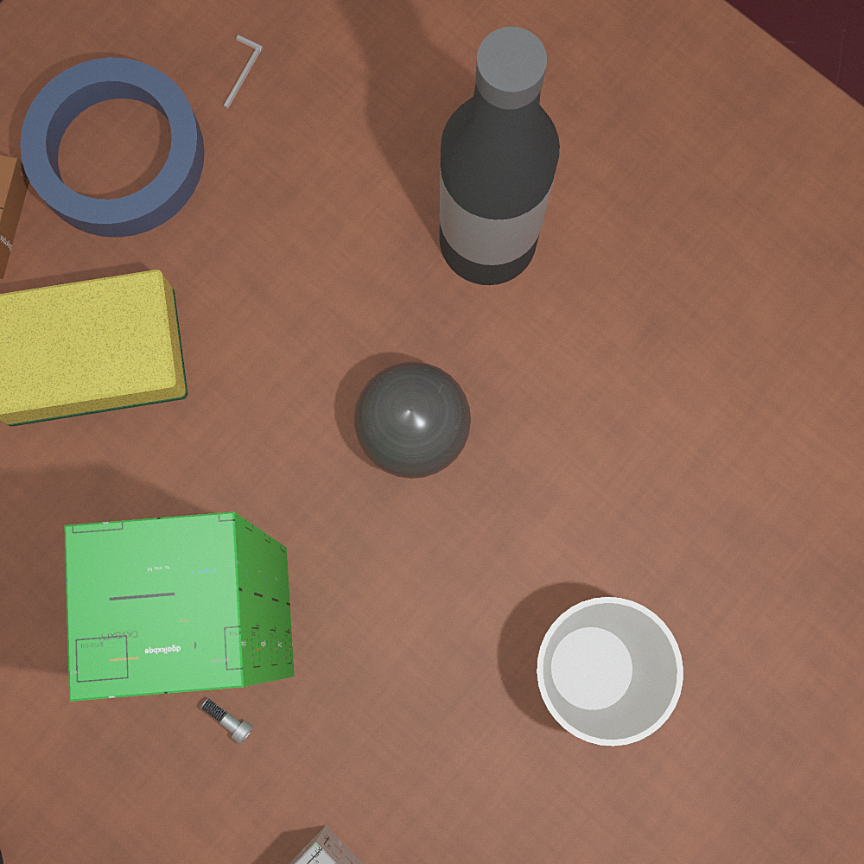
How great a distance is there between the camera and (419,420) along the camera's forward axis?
0.660 m

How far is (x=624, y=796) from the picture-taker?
2.261 ft

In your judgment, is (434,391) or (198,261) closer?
(434,391)

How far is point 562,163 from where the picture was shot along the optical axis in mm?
755

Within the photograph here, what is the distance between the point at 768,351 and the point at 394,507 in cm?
24.5

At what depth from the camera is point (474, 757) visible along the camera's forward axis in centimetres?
69.3

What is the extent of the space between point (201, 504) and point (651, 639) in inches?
10.68

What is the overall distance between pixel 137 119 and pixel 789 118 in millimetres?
408

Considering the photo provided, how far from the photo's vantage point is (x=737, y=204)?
751 mm

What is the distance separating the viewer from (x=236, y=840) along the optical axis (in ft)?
2.248

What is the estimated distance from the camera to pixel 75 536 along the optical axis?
52.3 cm

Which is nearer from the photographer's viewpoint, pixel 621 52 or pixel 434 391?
pixel 434 391

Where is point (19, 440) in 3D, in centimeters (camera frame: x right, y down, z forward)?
(-24.6, 0.5, 72.5)

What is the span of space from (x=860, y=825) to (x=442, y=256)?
1.345 feet

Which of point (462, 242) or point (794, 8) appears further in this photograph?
point (794, 8)

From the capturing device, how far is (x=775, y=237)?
0.747 m

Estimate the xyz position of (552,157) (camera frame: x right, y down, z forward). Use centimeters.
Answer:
(6.0, -13.6, 60.1)

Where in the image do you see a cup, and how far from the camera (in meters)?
(610, 671), 0.697 meters
